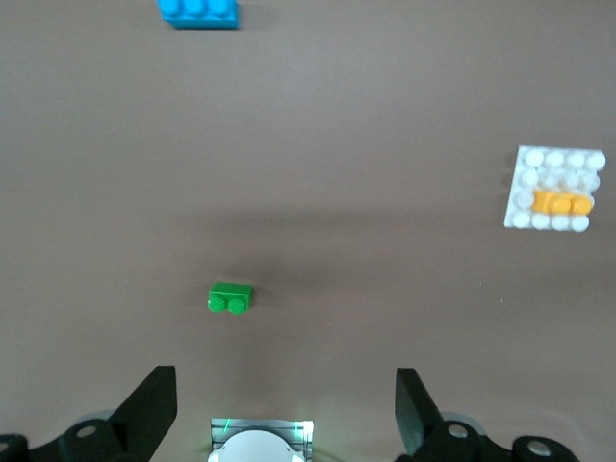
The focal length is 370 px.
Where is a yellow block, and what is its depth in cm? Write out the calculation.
Position in the image: (551, 202)
Edges: (534, 201), (592, 207)
Span in pixels = sqrt((592 - 534)^2 + (207 - 201)^2) = 58 px
Real span ≈ 8.6 cm
Depth = focal length * real span / span in pixels = 370 * 8.6 / 58 = 54.9 cm
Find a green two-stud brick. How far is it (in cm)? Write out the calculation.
Position in the image: (227, 295)
Edges: (208, 296), (251, 300)
Span in pixels = sqrt((251 - 208)^2 + (300 - 296)^2) = 43 px
Real span ≈ 6.7 cm
Depth = focal length * real span / span in pixels = 370 * 6.7 / 43 = 57.7 cm
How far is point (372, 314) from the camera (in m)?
0.645
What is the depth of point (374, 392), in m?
0.688
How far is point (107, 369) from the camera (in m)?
0.672
